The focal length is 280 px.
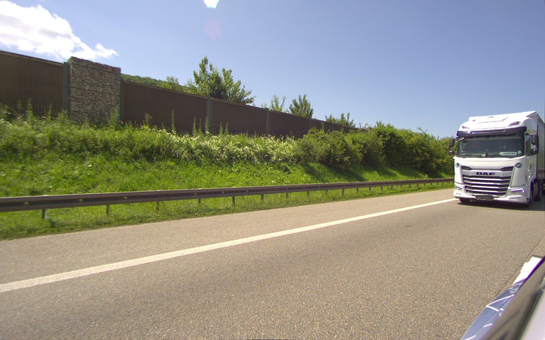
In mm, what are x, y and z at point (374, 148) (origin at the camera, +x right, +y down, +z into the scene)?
(9032, -1472, 24167)

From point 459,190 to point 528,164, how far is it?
2416 mm

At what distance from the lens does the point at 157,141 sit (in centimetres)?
1297

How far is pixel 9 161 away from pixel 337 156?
17267 mm

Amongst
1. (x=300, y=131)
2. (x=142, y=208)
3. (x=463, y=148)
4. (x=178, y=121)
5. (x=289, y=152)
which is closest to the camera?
(x=142, y=208)

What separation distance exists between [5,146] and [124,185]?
153 inches

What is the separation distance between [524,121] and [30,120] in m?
18.9

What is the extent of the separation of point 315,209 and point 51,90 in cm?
1219

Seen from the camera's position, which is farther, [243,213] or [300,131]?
[300,131]

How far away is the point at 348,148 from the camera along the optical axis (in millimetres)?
20280

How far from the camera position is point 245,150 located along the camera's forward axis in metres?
15.7

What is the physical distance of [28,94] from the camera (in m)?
11.7

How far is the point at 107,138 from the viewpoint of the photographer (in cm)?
1171

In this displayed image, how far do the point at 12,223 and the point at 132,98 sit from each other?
32.2 feet

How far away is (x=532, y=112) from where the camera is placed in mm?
11964

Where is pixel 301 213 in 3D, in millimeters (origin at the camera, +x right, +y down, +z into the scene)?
(1038, 1439, 9054)

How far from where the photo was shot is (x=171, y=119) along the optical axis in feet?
52.1

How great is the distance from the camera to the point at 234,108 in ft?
61.6

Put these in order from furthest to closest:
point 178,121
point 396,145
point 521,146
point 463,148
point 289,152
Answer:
point 396,145 → point 289,152 → point 178,121 → point 463,148 → point 521,146

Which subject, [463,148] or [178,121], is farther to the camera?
[178,121]

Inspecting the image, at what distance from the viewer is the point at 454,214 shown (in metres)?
9.03

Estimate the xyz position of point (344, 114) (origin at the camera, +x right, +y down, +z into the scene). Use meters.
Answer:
(8.96, -5.94, 33.25)

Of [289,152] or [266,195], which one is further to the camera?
[289,152]
